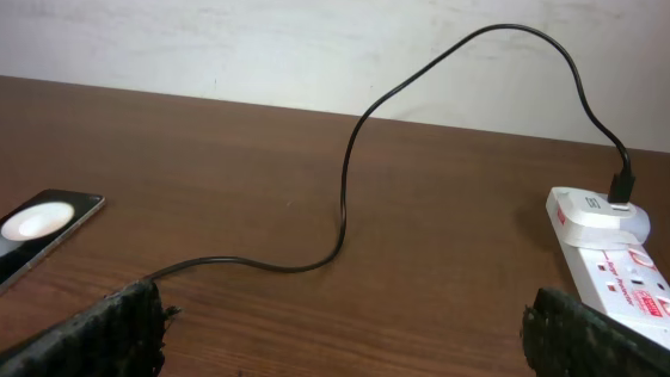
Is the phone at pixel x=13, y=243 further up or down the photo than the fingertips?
up
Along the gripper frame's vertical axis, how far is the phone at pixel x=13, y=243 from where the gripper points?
down: 13.5 centimeters
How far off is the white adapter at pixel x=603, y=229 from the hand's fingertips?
approximately 31.5 centimeters
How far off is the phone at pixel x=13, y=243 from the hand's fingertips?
approximately 38.4 centimeters
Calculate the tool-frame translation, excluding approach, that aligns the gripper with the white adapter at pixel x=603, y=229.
right: 21.4 centimeters and down: 11.6 centimeters
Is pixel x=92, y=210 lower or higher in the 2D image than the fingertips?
higher
